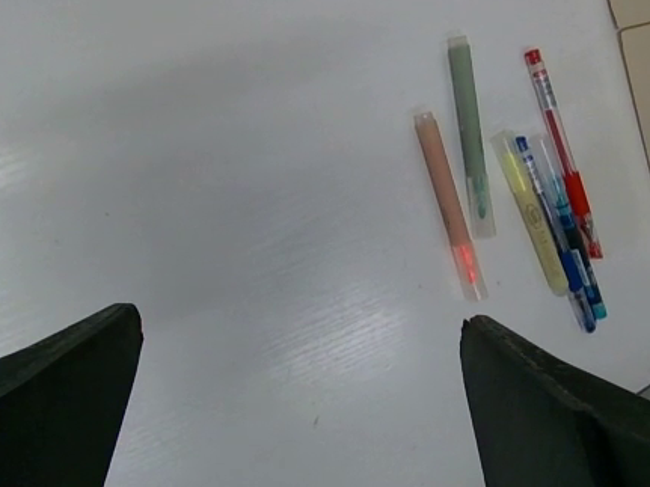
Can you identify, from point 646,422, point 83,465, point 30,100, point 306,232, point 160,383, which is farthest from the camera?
point 306,232

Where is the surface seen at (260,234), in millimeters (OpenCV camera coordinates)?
(-34, -5, 307)

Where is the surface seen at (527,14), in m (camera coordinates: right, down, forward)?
(0.124, -0.140, 0.365)

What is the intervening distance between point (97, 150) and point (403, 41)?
17.4 centimetres

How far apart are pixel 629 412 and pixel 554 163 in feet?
1.075

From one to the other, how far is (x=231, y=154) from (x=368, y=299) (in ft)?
0.370

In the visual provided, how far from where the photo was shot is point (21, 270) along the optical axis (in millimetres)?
261

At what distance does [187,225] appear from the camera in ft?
0.954

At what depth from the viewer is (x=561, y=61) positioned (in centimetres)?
38.1

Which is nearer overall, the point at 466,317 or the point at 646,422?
the point at 646,422

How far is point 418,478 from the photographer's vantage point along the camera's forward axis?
369mm

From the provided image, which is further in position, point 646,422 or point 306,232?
point 306,232

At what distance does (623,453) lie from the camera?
0.225 feet

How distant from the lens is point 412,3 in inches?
13.02

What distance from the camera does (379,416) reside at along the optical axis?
13.82 inches

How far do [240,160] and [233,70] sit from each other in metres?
0.044

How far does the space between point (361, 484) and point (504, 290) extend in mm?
151

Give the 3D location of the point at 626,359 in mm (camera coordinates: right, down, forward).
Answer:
(226, 87, 441)

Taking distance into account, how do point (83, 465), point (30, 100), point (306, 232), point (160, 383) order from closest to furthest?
point (83, 465) → point (30, 100) → point (160, 383) → point (306, 232)

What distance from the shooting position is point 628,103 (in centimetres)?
41.1

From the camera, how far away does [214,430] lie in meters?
0.308

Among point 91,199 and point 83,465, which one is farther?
point 91,199

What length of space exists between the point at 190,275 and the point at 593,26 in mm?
305
